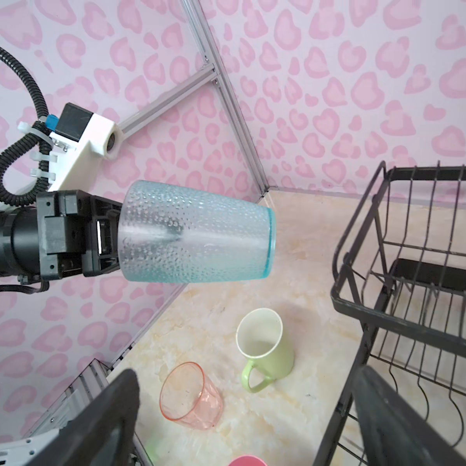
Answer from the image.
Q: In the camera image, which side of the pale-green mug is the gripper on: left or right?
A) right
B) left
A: B
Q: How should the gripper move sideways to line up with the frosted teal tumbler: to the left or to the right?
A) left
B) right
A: A
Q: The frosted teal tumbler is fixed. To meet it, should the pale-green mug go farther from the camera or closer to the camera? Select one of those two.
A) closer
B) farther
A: A
